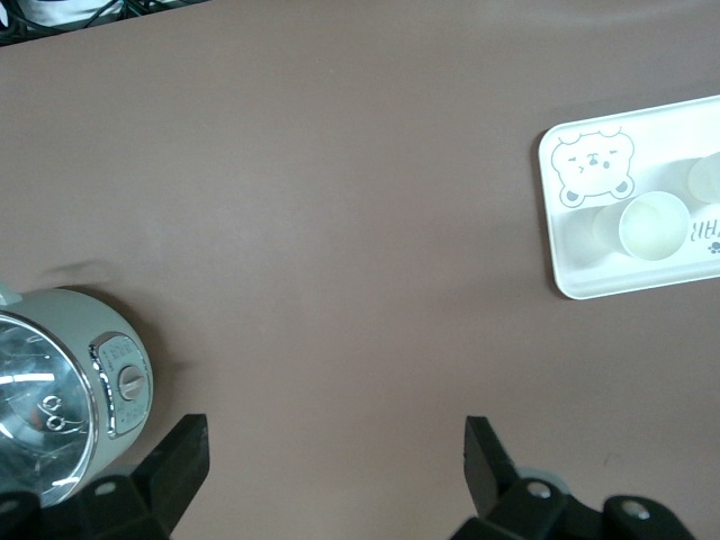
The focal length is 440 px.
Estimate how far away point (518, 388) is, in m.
0.581
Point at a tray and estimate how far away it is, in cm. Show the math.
Position in the image: (576, 268)
Endpoints: (624, 113), (653, 287)
Size in the image = √((653 - 624)² + (287 - 113)²) = 176 px
Actual size ≈ 22.3 cm
Distance = focal length × actual size / size in the image = 440 × 22.3 / 176 = 55.8 cm
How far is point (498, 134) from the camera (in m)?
0.547
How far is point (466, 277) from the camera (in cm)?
56.7
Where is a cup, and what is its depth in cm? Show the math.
Position in the image: (649, 226)
Endpoints: (633, 198), (653, 260)
Size in the image = √((653 - 633)² + (260 - 198)²) = 65 px
Actual size ≈ 7.2 cm
Distance = focal length × actual size / size in the image = 440 × 7.2 / 65 = 48.7 cm
